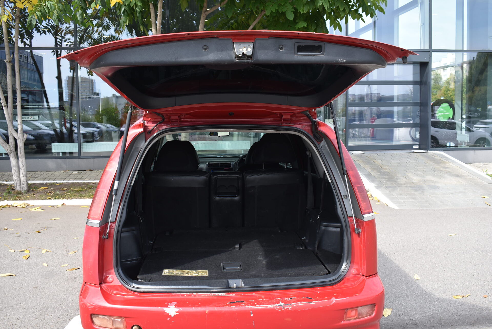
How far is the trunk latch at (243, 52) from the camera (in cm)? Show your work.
Edge pixels: (234, 50), (252, 50)
Real size ≈ 7.1 cm
Apparent size = 252 - 234 = 18 px
Focal length ≈ 460 px
Depth = focal length · real size / apparent size = 460 · 7.1 / 18 = 181.4 cm
